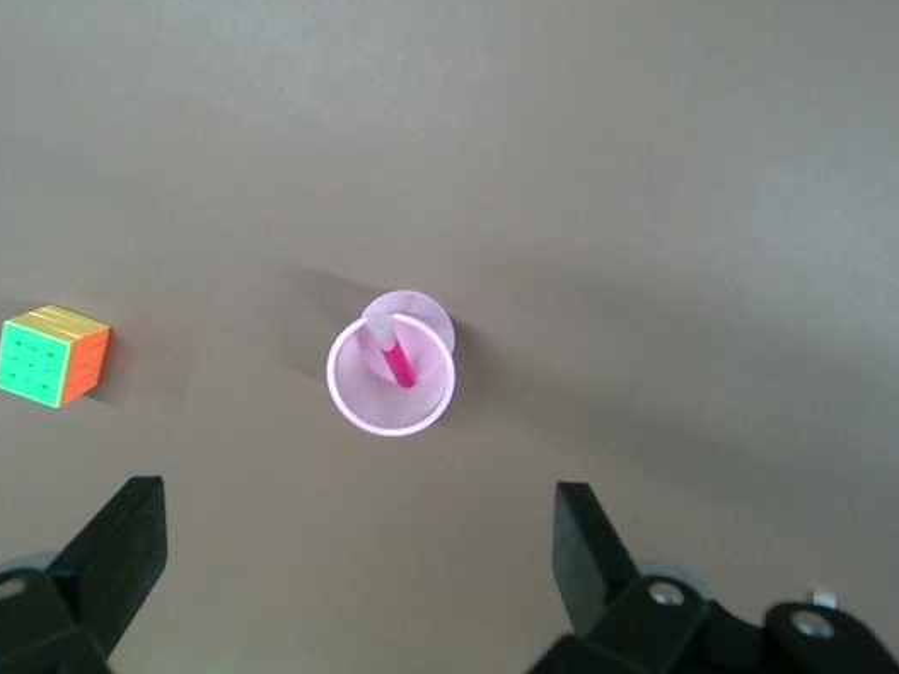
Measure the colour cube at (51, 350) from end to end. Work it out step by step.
Actual size ~ 8.5 cm
Opposite edges: (40, 402), (61, 307)
Size in pixels = sqrt((61 - 40)**2 + (402 - 307)**2) = 97 px
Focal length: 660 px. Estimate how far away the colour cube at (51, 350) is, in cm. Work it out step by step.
Depth = focal length * actual size / size in pixels = 660 * 8.5 / 97 = 57.8 cm
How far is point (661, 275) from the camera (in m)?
0.524
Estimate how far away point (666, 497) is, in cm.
55.4
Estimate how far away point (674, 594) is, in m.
0.103
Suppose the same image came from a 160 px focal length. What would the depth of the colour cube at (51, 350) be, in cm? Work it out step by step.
Depth = focal length * actual size / size in pixels = 160 * 8.5 / 97 = 14.0 cm
